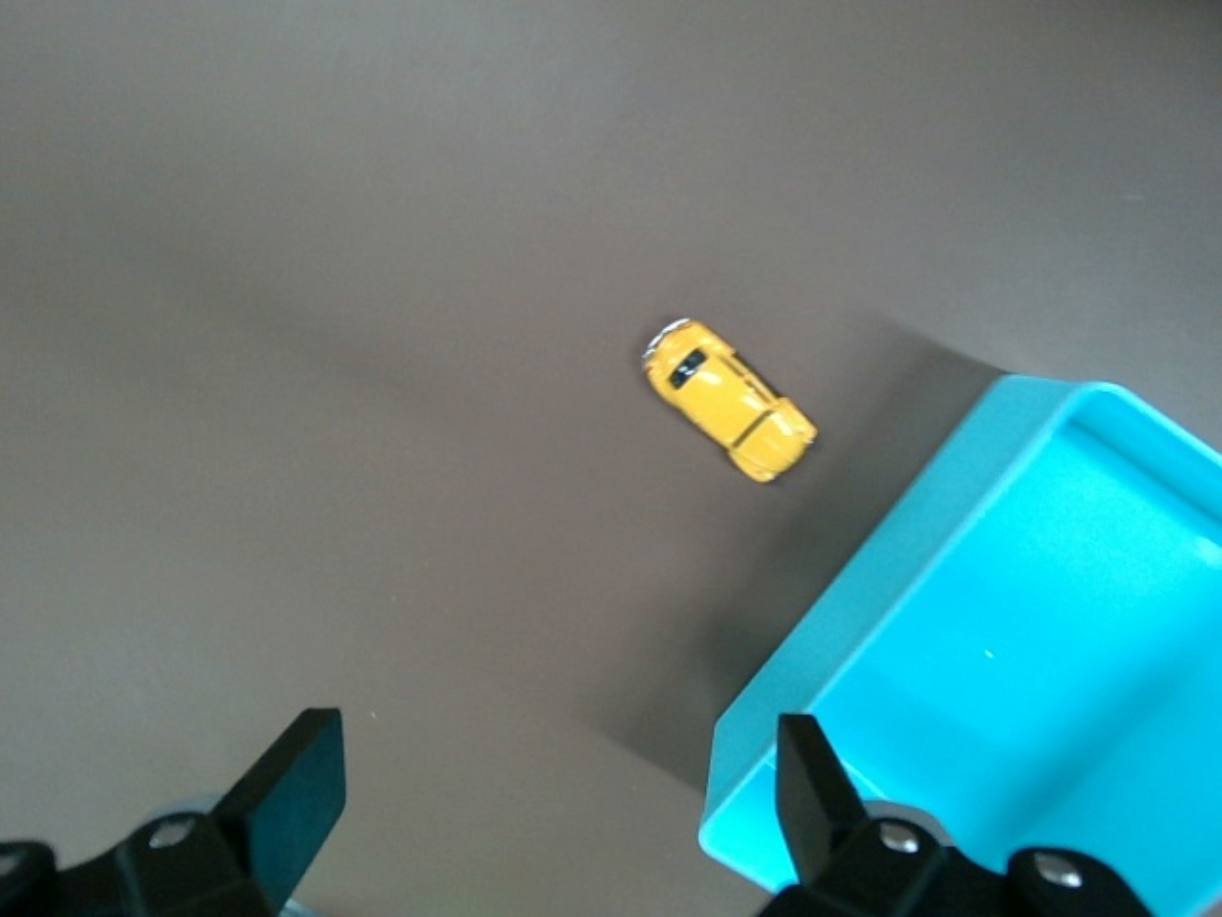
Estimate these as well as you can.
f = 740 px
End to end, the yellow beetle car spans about 4.2 in.
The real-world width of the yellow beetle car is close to 1.7 in.
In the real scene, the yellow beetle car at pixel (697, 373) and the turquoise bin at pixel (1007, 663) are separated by 10.9 in, point to point.
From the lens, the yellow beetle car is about 16.3 in away.
